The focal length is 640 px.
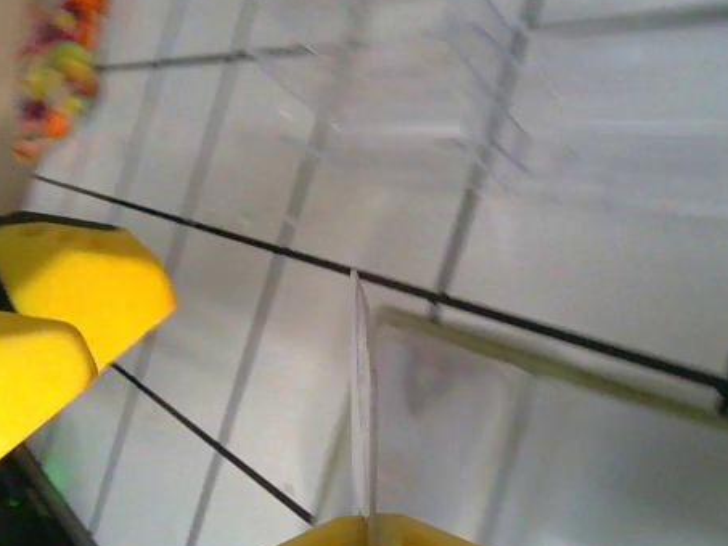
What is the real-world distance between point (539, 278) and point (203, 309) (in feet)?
0.643

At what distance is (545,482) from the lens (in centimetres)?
18.5

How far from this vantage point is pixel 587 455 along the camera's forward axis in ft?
0.586

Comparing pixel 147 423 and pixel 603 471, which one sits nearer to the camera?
pixel 603 471

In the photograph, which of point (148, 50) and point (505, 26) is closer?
point (505, 26)

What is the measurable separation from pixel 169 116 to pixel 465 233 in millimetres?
265

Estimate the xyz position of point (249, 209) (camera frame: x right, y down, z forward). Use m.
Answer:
(-0.059, -0.032, 0.329)

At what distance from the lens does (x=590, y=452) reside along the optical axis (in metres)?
0.178

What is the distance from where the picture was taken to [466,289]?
22.3 cm

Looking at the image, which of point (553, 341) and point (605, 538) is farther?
point (553, 341)

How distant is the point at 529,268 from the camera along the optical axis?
0.680ft

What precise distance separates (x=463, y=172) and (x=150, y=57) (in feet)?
1.035

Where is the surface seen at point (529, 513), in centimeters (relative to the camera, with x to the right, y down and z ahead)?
(5.0, 7.2, 18.6)

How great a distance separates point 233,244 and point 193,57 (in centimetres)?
15.4

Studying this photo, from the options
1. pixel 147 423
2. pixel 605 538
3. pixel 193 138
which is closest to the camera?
pixel 605 538

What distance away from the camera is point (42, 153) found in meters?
0.587

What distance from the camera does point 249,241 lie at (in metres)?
0.323

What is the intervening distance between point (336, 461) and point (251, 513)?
0.058m

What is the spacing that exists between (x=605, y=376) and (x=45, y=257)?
0.543 ft

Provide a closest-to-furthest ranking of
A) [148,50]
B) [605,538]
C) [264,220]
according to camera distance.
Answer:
[605,538] < [264,220] < [148,50]

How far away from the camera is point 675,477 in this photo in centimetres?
16.1

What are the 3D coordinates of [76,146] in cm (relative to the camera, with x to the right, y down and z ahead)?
(-23.8, -10.4, 52.7)

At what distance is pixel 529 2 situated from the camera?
23.3 cm
